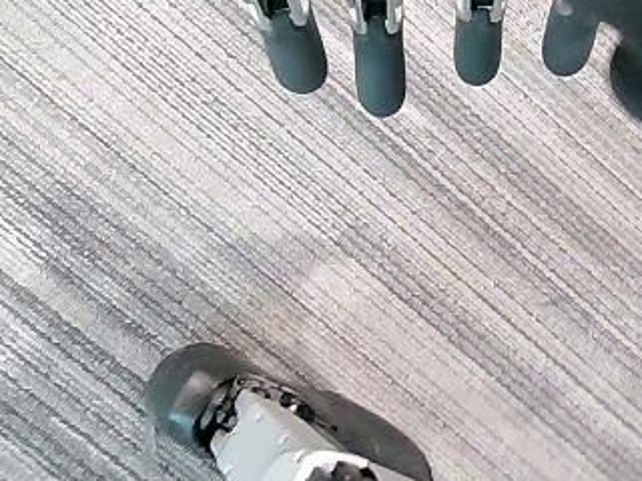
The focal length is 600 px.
how far away is the surface at (219, 33) from the surface at (209, 123)
Answer: 67 mm
Distance of the surface at (37, 125) from the lens?
Answer: 426 mm
Tell me the distance from the camera to the surface at (209, 123).
Answer: 433 mm
